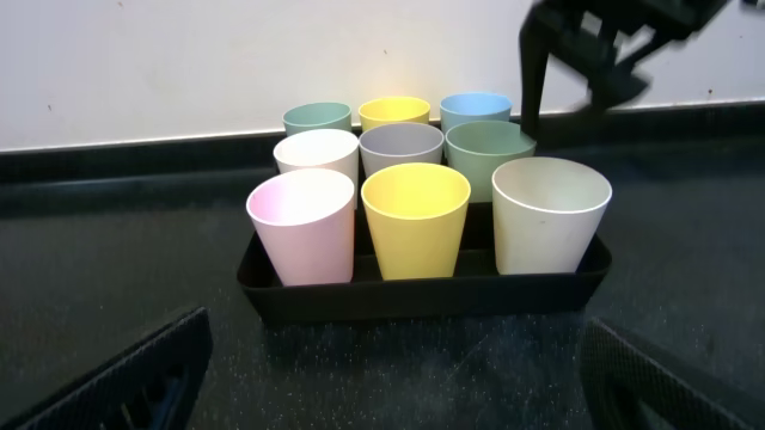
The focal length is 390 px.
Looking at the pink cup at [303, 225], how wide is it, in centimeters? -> Roughly 6.5 centimeters.
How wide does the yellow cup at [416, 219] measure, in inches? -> I'd say 2.5 inches.
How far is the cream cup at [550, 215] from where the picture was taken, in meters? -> It's roughly 0.236 meters from the lens.
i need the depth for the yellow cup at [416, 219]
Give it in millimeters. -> Approximately 236 millimeters.
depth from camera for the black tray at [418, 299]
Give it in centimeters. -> It's 27.1 centimeters away.
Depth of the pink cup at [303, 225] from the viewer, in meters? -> Estimated at 0.241 meters.
